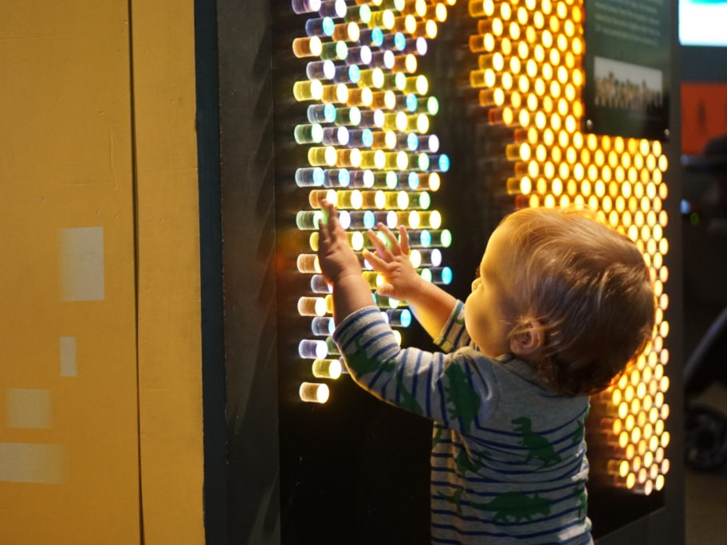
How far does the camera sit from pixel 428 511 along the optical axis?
4.19ft

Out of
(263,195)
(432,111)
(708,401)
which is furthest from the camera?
(708,401)

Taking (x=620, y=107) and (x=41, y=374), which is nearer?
(x=41, y=374)

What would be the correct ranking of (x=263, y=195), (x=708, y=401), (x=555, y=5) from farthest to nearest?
(x=708, y=401)
(x=555, y=5)
(x=263, y=195)

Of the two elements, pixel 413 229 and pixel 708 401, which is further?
pixel 708 401

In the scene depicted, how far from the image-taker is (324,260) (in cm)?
101

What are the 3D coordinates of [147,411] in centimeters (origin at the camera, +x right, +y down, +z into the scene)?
(-23, 15, 102)

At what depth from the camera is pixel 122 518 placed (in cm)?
104

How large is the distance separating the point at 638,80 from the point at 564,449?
35.0 inches

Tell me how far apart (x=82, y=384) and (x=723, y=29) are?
13.3 feet

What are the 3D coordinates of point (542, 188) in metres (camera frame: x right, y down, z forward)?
(0.27, -0.13, 1.44)

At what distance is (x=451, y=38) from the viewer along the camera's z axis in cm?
128

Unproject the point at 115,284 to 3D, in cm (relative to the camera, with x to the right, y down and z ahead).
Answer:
(-27, 1, 104)

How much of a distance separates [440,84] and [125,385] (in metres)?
0.56

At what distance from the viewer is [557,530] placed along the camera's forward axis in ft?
3.54

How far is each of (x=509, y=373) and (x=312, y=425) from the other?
23cm

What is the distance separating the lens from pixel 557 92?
1.49m

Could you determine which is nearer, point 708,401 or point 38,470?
point 38,470

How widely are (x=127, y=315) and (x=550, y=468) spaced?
1.61 ft

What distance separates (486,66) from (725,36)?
351cm

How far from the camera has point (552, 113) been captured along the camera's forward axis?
58.1 inches

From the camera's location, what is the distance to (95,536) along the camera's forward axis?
107 cm

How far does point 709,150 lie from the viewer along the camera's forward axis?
10.3ft
